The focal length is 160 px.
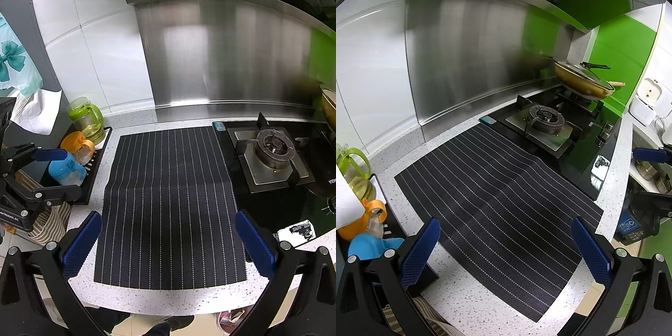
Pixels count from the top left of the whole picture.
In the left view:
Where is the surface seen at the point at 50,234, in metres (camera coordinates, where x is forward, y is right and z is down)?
(0.250, -0.251, 0.143)

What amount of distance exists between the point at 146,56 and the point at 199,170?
1.114 ft

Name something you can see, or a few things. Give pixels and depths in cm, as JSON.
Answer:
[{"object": "speckled countertop", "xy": [167, 298], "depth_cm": 21.9}, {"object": "white paper towel", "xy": [37, 113], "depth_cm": 22.7}, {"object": "gas hob", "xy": [273, 152], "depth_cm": 34.1}, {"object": "black tray", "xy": [94, 175], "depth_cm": 41.9}, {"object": "small printed card", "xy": [297, 231], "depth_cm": 24.0}, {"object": "green jug", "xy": [86, 119], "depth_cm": 43.9}]

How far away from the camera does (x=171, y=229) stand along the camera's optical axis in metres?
0.306

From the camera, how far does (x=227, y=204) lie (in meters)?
0.320

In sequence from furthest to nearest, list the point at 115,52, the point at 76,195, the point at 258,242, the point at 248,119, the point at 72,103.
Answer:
the point at 248,119
the point at 72,103
the point at 115,52
the point at 76,195
the point at 258,242

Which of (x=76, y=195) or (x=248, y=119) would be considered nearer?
(x=76, y=195)

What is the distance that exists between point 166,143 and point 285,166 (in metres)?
0.339

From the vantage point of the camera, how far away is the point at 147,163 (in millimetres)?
422

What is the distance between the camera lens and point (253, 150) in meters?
0.385

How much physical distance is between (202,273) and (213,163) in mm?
258

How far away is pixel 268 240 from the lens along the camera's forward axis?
7.0 cm

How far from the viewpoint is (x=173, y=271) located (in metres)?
0.252

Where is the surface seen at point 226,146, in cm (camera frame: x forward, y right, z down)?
(41.7, 16.0, -5.8)

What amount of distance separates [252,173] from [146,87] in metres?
0.381

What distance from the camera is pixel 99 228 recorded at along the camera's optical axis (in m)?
0.103

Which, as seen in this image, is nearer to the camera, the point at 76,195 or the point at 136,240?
the point at 76,195

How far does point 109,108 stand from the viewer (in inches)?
19.27
